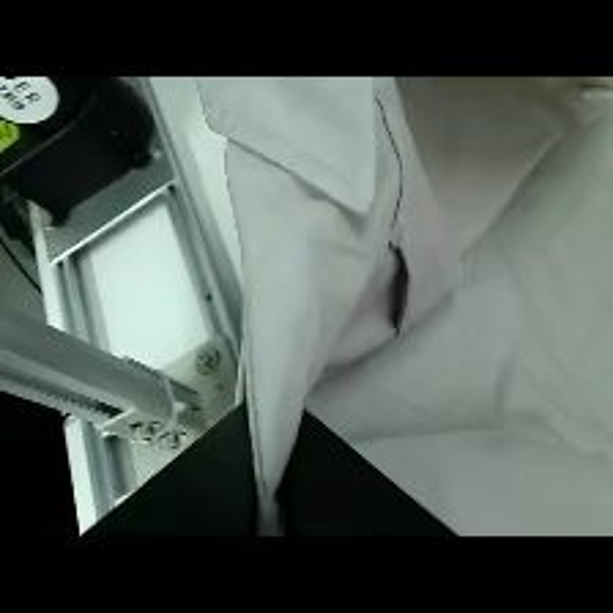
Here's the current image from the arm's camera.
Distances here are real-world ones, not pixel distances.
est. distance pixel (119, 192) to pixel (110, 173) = 20 mm
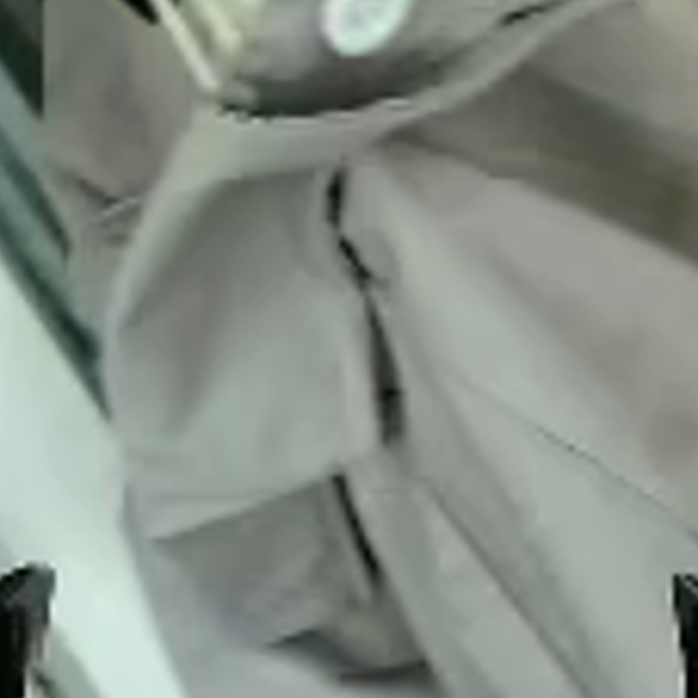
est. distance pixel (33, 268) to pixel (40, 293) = 10 mm
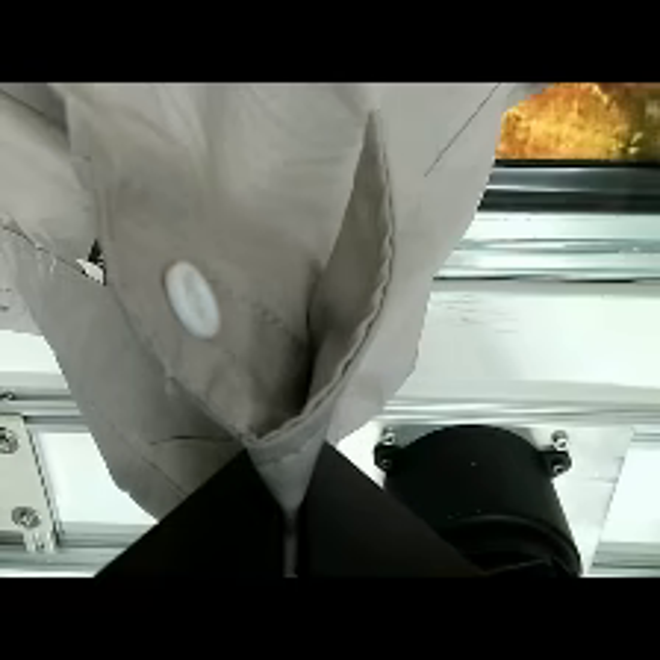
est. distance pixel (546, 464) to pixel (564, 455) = 14 mm
